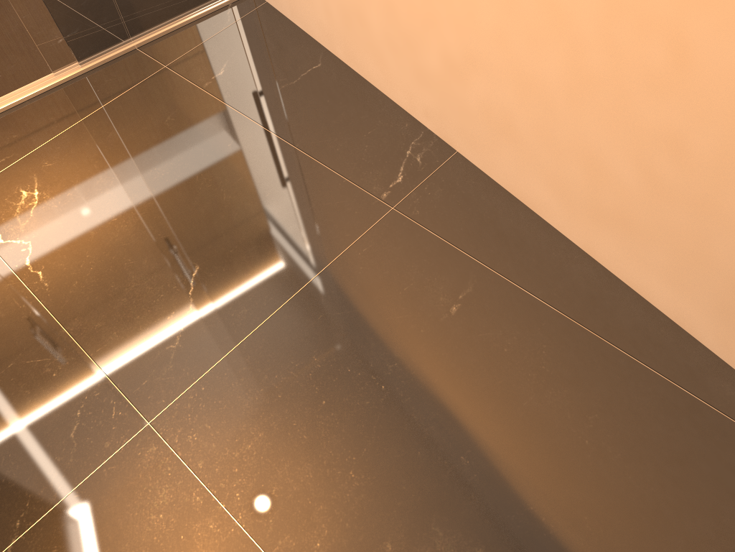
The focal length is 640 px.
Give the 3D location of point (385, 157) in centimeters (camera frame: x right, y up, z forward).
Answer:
(6, 42, 226)

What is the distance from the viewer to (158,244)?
84.4 inches

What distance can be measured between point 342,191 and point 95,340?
0.92m

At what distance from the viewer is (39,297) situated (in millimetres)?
2064

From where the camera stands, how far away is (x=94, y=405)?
1806 millimetres

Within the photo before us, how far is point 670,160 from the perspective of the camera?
1450 mm

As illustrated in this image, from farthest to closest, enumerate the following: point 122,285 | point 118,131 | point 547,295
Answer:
point 118,131, point 122,285, point 547,295

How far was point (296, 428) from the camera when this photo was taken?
1.69 metres

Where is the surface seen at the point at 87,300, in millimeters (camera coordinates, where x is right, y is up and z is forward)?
(-896, -77, 2035)

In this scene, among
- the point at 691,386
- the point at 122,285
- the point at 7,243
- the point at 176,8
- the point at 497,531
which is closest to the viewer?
the point at 497,531

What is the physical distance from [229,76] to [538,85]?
1448 millimetres

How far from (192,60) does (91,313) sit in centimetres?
129

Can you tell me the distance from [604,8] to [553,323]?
822 mm

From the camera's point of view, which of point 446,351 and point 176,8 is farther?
point 176,8

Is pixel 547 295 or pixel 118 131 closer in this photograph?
pixel 547 295

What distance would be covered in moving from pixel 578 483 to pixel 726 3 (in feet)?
3.50

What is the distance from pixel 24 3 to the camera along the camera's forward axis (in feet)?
8.27

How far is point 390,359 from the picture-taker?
178 cm

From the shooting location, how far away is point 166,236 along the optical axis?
2157mm

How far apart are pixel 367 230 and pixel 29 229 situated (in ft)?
3.97

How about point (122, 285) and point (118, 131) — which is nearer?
point (122, 285)

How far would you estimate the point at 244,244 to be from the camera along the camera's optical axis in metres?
2.10

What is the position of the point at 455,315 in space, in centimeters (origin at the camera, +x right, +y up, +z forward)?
(25, -12, 184)
